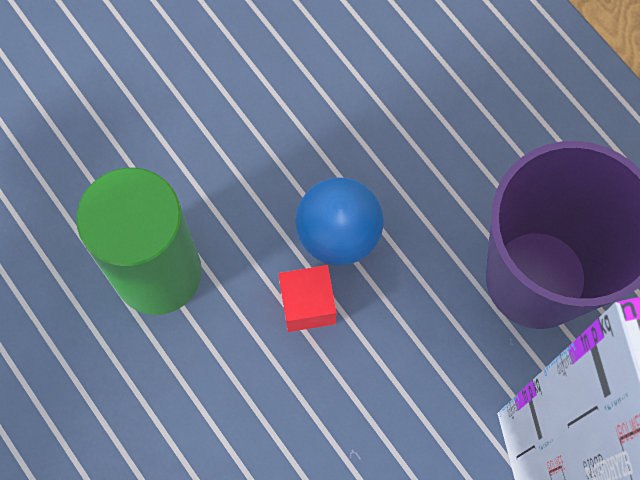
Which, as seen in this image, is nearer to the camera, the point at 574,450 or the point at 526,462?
the point at 574,450

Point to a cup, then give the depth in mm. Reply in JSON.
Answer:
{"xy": [564, 234], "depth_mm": 498}

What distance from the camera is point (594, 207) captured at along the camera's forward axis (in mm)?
466

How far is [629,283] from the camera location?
1.374 ft

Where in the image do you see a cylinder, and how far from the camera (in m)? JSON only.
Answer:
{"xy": [140, 239], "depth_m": 0.421}

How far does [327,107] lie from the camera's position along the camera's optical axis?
528 millimetres

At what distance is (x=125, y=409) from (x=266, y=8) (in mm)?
210

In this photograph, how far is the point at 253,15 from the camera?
1.782 ft

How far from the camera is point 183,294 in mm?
484

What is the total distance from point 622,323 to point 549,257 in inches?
8.44

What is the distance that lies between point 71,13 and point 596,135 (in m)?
0.267

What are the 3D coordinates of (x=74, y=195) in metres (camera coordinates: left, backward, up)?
(0.117, -0.514, 0.021)

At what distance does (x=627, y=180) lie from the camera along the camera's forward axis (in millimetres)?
435

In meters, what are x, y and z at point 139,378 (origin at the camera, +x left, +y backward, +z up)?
(0.081, -0.488, -0.062)

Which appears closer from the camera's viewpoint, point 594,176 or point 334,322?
point 594,176

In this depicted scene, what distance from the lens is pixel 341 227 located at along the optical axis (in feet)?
1.542

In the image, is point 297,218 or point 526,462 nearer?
point 526,462

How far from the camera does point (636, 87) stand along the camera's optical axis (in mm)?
532

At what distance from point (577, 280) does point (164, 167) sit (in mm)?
201
